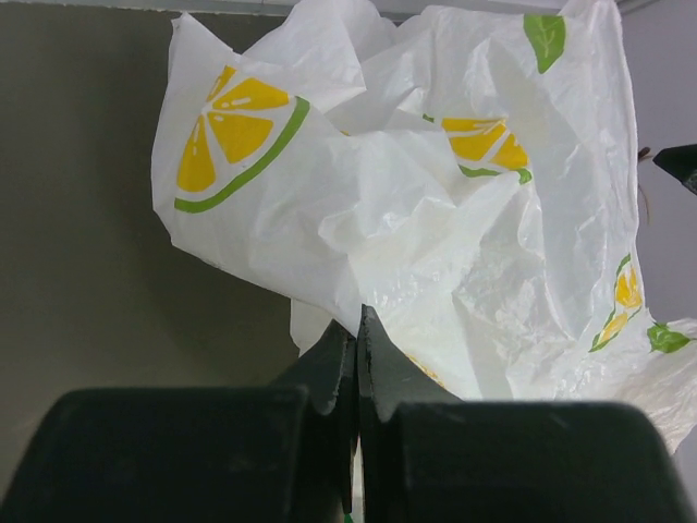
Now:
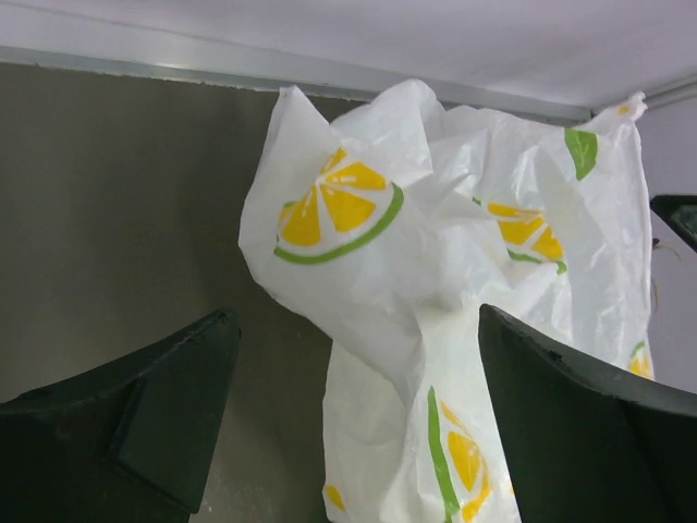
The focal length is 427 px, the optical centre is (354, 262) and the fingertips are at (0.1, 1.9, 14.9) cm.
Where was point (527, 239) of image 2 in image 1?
[486, 152]
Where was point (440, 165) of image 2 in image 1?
[380, 81]
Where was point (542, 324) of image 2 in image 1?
[507, 245]
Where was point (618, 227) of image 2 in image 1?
[594, 125]
